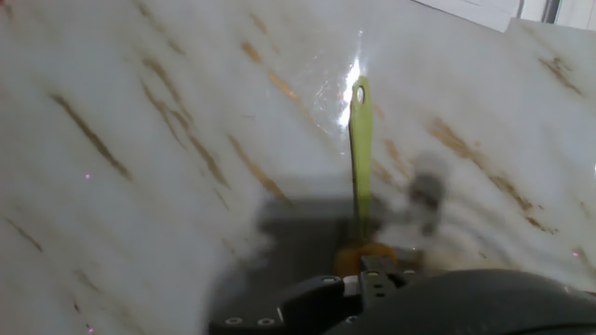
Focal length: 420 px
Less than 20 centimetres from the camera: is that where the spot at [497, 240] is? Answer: No
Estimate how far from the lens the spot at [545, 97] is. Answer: Around 32.5 centimetres
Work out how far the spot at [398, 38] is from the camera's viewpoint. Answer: Around 32.2 centimetres
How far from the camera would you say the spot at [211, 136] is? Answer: Around 32.8 centimetres
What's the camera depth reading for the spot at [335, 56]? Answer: Around 32.4 centimetres
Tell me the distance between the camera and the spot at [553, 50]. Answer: Around 32.2 centimetres
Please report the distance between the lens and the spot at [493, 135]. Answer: Around 32.8 centimetres
